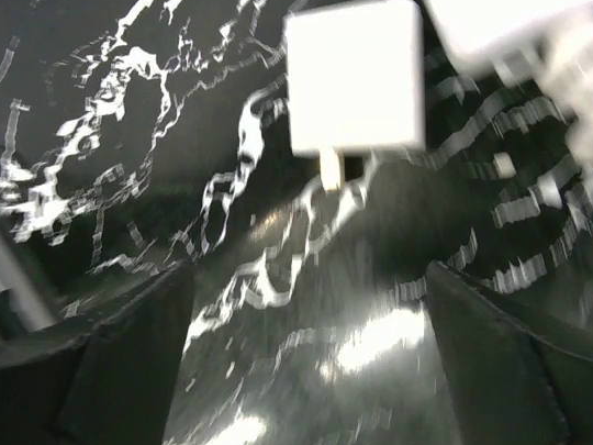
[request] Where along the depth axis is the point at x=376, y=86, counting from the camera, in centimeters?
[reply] About 16.6 cm
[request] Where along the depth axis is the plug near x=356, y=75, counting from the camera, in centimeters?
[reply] About 16.9 cm
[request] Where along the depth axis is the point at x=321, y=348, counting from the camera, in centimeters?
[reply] About 22.0 cm
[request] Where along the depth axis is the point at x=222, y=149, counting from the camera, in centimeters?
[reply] About 23.0 cm
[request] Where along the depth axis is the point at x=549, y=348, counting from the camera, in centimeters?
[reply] About 7.4 cm
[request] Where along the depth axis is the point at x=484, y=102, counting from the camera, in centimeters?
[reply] About 17.9 cm
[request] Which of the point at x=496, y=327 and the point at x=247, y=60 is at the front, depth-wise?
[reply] The point at x=496, y=327
